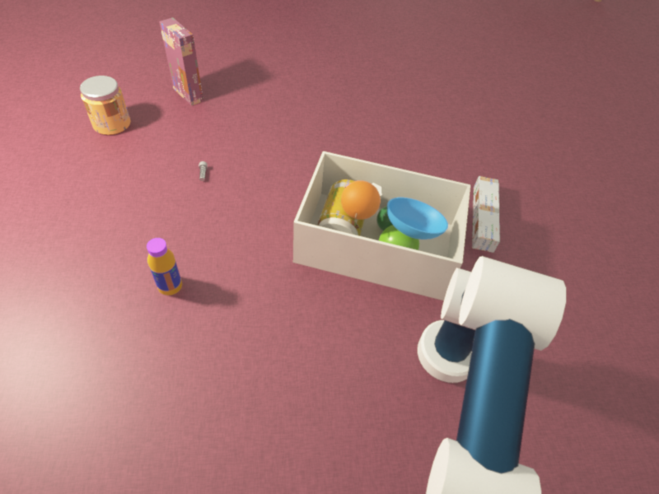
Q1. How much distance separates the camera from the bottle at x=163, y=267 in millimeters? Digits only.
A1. 813

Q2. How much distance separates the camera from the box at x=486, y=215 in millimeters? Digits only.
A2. 1008

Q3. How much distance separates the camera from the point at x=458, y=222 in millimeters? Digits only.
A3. 944

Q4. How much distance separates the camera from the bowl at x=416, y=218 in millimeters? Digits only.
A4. 941

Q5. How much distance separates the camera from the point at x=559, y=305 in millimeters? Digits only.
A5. 484

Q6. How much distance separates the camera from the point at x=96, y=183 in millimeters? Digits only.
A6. 1036

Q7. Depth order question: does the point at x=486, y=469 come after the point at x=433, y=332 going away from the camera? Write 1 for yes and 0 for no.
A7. 0

